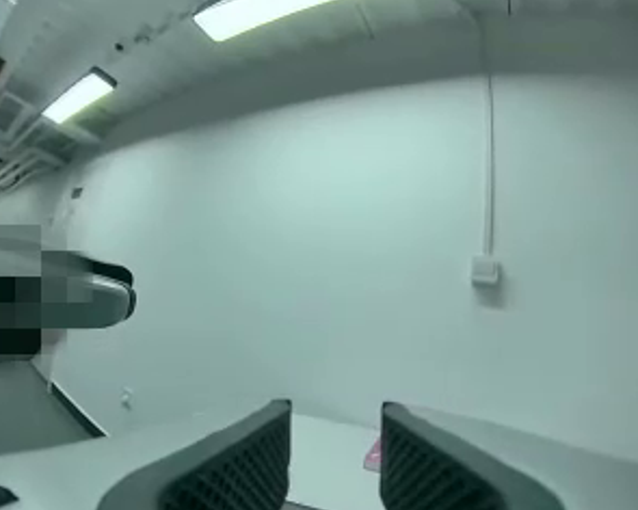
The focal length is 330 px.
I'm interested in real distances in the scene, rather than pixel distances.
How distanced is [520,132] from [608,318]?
69.7 centimetres

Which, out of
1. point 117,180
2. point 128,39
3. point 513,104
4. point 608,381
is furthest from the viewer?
point 117,180

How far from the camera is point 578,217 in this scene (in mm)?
864

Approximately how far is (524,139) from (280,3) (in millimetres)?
1043

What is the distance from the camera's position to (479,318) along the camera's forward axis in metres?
0.947

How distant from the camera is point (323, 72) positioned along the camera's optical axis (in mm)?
1564

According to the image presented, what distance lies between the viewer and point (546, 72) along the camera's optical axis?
1014 mm

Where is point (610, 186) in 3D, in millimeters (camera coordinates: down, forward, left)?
(-220, 826, -943)

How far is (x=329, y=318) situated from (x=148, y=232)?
1376mm

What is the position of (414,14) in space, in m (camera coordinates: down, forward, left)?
(-1.165, 1.324, -0.448)

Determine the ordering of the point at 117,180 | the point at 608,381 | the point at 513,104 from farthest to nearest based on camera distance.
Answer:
the point at 117,180 > the point at 513,104 > the point at 608,381

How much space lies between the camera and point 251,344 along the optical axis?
1.323m

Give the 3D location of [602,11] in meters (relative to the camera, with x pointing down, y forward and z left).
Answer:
(-1.066, 0.930, -1.223)

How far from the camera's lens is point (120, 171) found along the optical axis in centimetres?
237.4

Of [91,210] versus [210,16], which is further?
[91,210]

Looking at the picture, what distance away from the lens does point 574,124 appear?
92.5 cm

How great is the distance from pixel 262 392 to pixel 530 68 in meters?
1.686

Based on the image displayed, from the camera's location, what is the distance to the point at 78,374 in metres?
1.963

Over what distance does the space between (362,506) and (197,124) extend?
2151mm

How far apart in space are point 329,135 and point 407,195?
0.497 m

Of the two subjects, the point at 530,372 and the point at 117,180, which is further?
the point at 117,180

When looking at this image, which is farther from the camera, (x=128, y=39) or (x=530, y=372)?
(x=128, y=39)

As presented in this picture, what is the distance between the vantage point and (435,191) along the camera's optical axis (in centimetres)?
112.2
